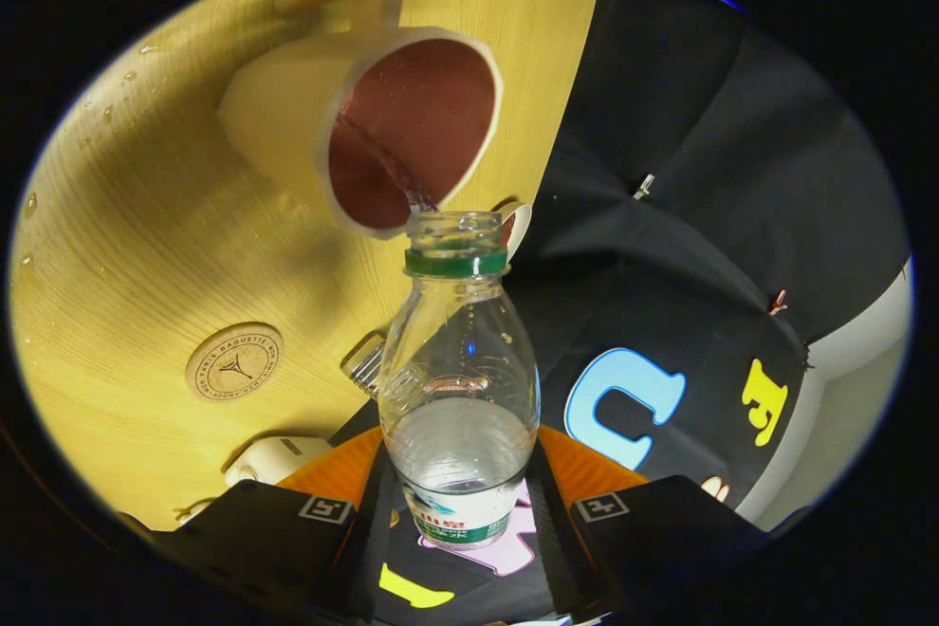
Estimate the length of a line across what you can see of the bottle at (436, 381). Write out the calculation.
Real span: about 5.4 cm
Edges: (379, 381), (537, 381)
Span in the image = 537 - 379 = 158 px
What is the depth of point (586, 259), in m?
0.81
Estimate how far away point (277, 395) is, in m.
0.28
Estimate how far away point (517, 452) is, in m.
0.10
